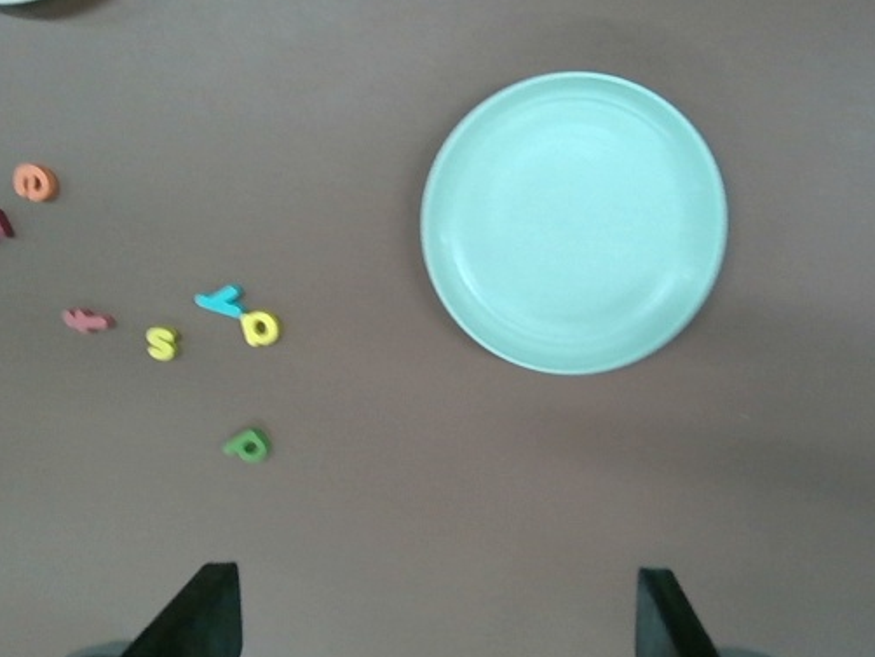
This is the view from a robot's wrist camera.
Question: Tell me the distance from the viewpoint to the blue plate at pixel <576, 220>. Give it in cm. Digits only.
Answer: 46.4

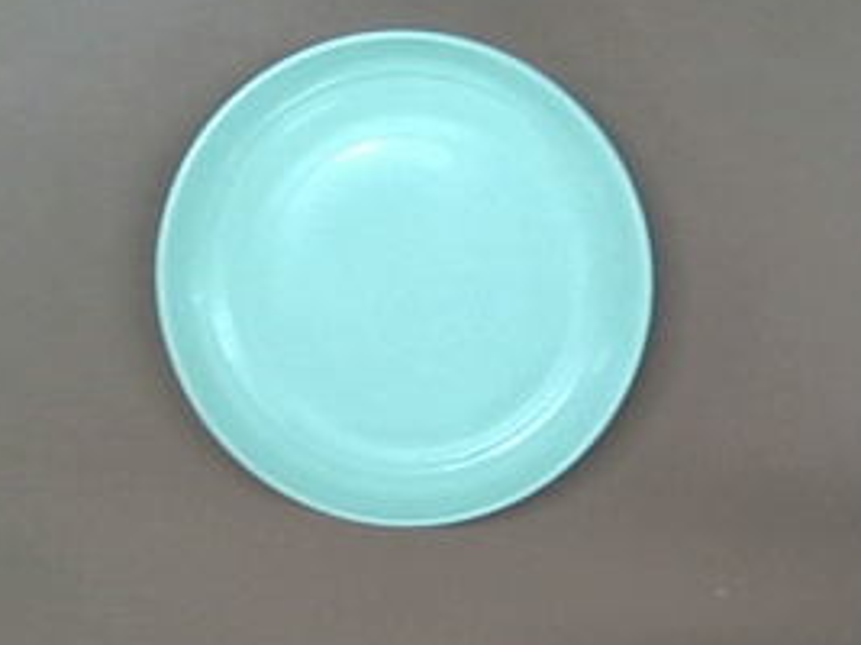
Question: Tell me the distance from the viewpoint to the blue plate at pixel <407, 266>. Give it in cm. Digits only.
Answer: 52.1

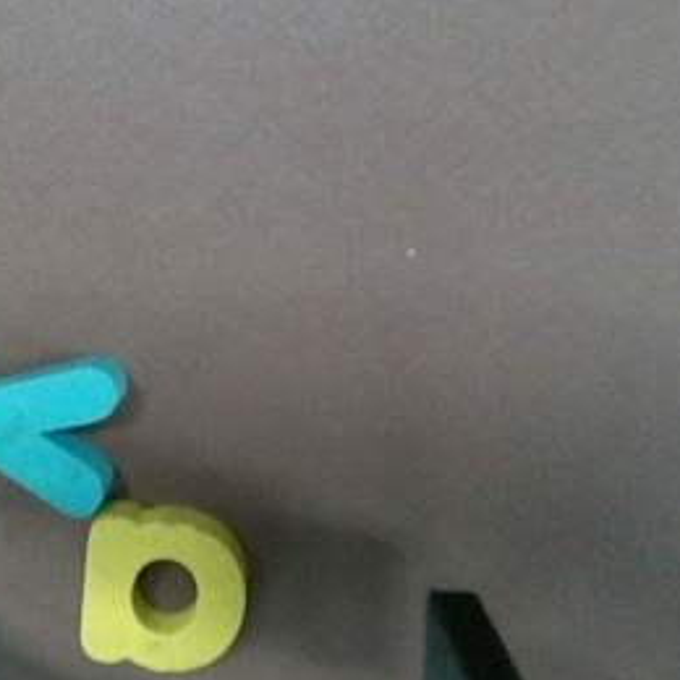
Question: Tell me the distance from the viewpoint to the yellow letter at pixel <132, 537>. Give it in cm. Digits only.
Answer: 15.4

